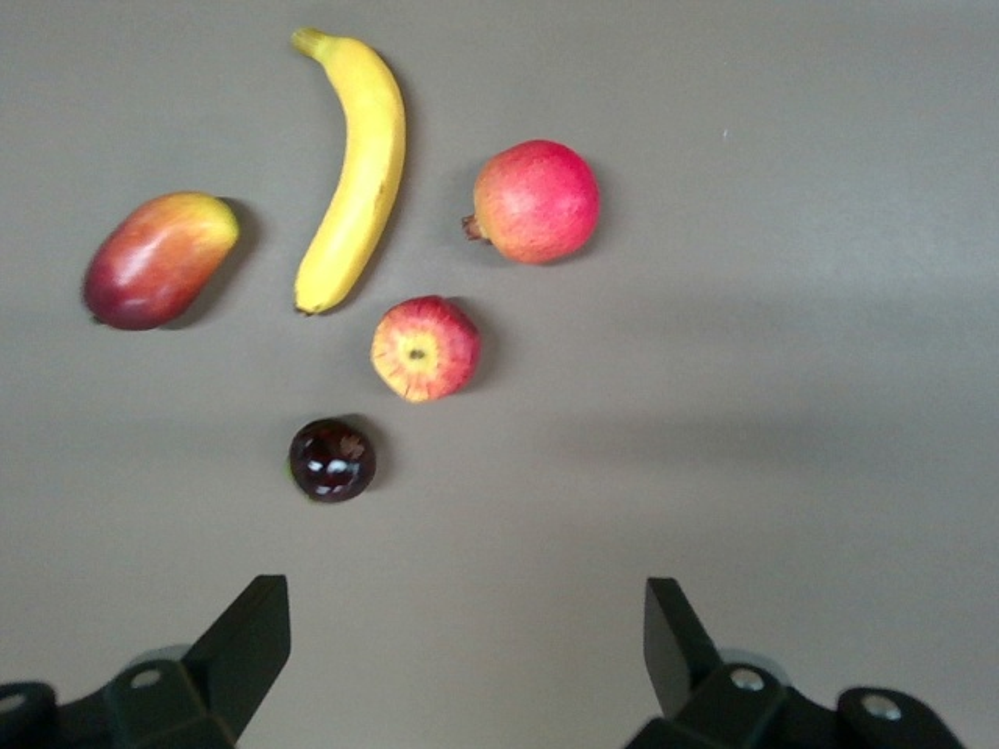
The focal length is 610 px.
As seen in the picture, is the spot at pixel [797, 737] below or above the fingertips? Below
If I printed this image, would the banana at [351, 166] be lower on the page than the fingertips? No
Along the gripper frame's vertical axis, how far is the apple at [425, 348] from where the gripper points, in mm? 63 millimeters up
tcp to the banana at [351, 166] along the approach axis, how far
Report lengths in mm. ~243 millimeters
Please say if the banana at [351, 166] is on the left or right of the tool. Left
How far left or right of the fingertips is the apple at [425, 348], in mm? 40 millimeters to the left
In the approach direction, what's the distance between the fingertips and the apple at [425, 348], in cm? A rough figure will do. ~22 centimeters
